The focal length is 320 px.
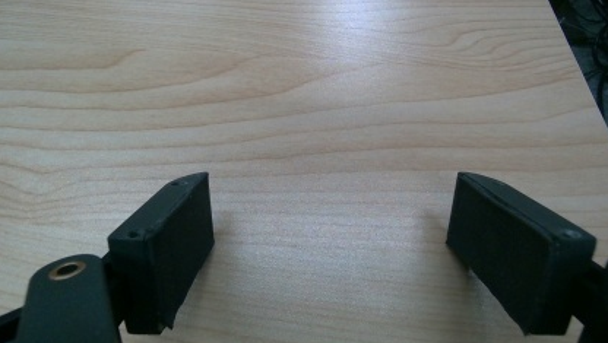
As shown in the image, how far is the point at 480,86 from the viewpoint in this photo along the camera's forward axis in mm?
166

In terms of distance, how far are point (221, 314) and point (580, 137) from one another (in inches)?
7.15

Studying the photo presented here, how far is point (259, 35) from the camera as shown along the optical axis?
18.4 centimetres

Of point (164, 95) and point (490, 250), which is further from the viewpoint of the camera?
point (164, 95)

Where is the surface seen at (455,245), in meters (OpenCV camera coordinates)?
(0.054, 0.027, 0.112)

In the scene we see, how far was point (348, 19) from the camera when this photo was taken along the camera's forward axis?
0.621ft

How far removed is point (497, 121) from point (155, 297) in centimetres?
16.4

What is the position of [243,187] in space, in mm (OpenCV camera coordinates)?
(-27, 7, 141)

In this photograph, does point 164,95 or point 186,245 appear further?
point 164,95

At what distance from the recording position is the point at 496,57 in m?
0.176

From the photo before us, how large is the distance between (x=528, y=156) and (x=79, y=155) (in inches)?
8.26

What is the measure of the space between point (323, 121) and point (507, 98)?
0.317 ft

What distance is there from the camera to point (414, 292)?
4.74 inches

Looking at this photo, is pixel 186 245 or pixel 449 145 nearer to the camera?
pixel 186 245

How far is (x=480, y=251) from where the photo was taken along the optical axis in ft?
0.283

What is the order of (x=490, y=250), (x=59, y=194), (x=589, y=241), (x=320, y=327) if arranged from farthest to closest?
(x=59, y=194) → (x=320, y=327) → (x=490, y=250) → (x=589, y=241)

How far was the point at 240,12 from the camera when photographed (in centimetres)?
19.3

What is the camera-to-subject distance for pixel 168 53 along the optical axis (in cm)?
17.8

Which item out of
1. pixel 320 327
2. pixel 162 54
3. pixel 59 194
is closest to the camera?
pixel 320 327

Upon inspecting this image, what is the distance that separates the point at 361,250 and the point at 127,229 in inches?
3.46

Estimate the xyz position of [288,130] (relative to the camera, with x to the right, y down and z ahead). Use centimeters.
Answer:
(-0.7, -2.0, 15.4)

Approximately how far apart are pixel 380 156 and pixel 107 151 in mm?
128

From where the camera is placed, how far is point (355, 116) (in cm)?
15.7
